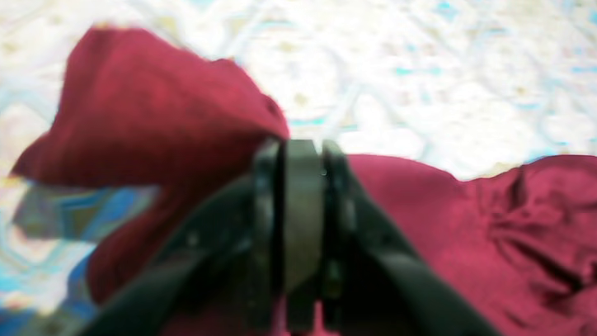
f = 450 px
Input: distance camera the surface at (513, 198)
(Unit: millimeters)
Output: 374
Input: What's the distance from my viewpoint to the surface at (401, 73) (millimeters)?
Output: 389
Input: How far is the surface at (516, 211) located from the surface at (241, 19) (millimeters)?
Output: 266
Input: 390 mm — is the surface at (108, 193) closer than that to the camera? Answer yes or no.
Output: Yes.
Input: At what distance from the camera does the surface at (516, 211) appear (millimeters)?
Output: 363
